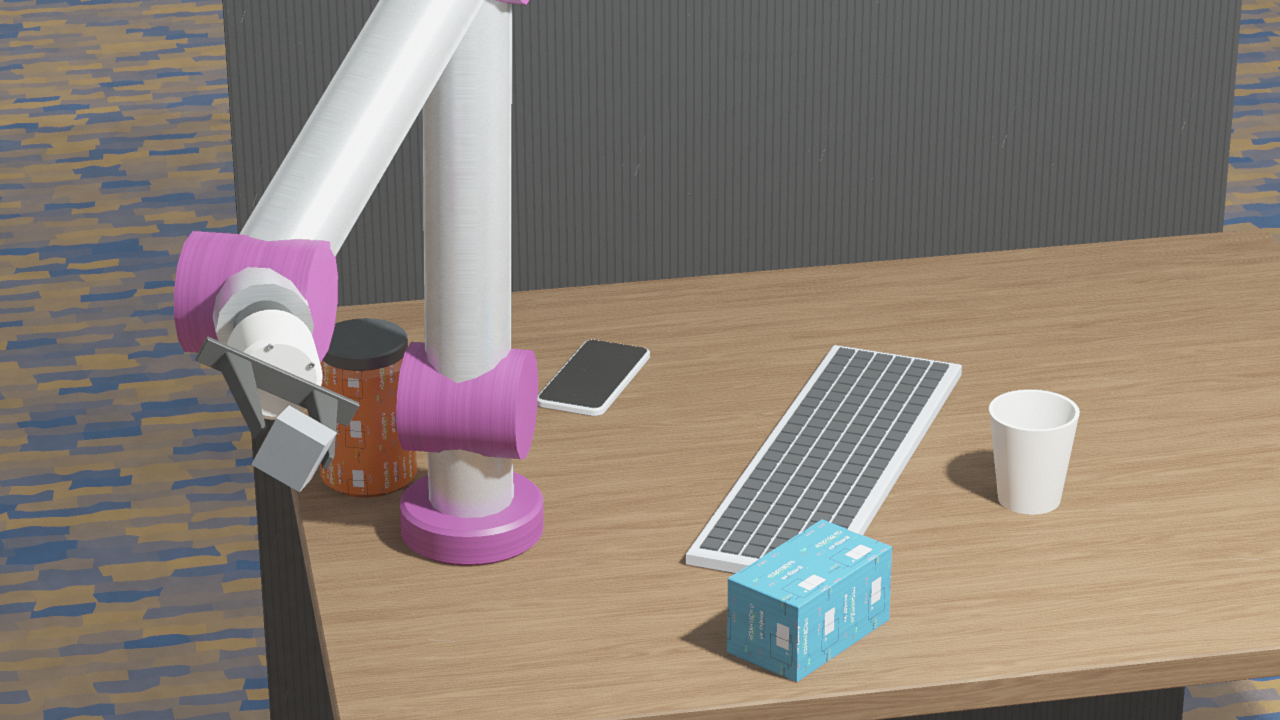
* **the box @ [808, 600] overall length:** 0.16 m
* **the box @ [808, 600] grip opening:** 0.10 m
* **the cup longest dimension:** 0.11 m
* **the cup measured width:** 0.07 m
